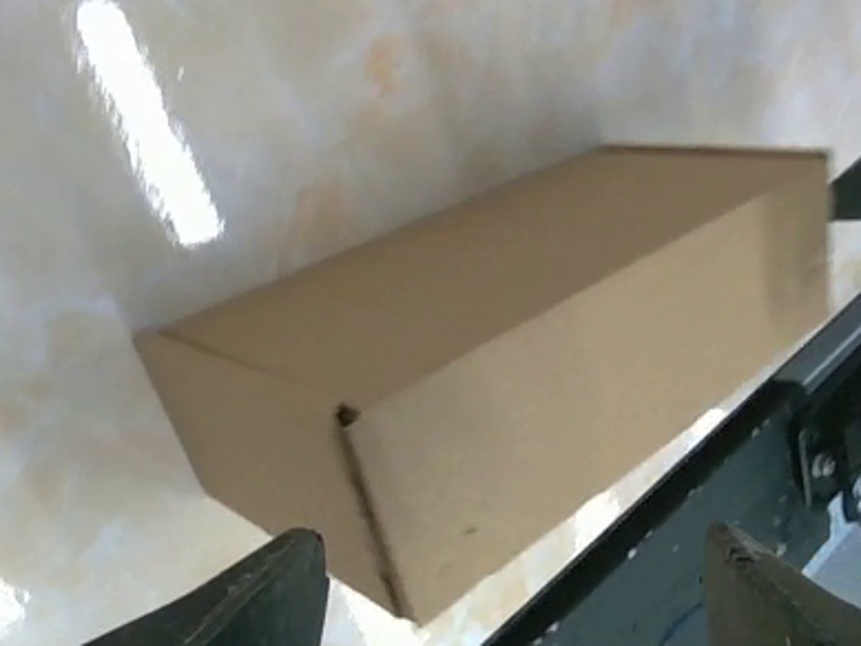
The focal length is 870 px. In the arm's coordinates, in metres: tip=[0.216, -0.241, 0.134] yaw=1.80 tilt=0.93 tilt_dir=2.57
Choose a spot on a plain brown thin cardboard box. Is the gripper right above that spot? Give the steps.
Plain brown thin cardboard box: at (421, 401)
Going straight down, the gripper lands at: (391, 498)
Gap right in the picture ≈ 0.008 m
Gap up in the picture ≈ 0.019 m
Picture right, in the arm's axes = (cos(yaw), sin(yaw)) = (cos(1.80), sin(1.80)) = (-0.227, 0.974)
Picture up, in the arm's axes = (-sin(yaw), cos(yaw)) = (-0.974, -0.227)
Move = gap right × picture right + gap up × picture up = 0.008 × (-0.227, 0.974) + 0.019 × (-0.974, -0.227) = (-0.020, 0.003) m
New position = tip + move = (0.216, -0.241) + (-0.020, 0.003) = (0.196, -0.238) m
Length of the move = √((-0.020)² + 0.003²) = 0.02022 m
Lined up (within 0.02 m)? 0.02022 ≥ 0.02, so no
